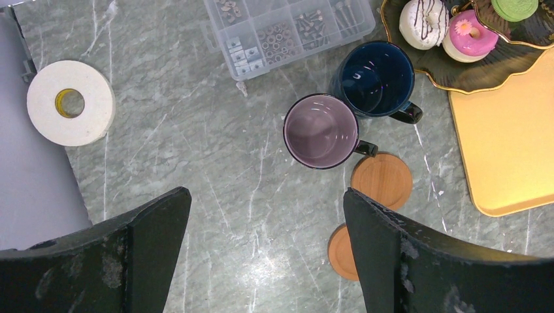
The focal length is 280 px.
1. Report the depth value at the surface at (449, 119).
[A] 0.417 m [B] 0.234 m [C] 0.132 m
A
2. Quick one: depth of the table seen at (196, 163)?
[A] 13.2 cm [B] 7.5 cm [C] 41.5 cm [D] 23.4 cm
C
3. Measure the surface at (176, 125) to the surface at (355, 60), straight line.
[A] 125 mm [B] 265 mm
B
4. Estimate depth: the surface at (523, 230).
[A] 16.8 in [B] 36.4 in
A
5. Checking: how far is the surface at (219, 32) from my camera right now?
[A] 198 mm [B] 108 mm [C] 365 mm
C
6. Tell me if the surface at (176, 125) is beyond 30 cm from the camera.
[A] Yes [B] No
A
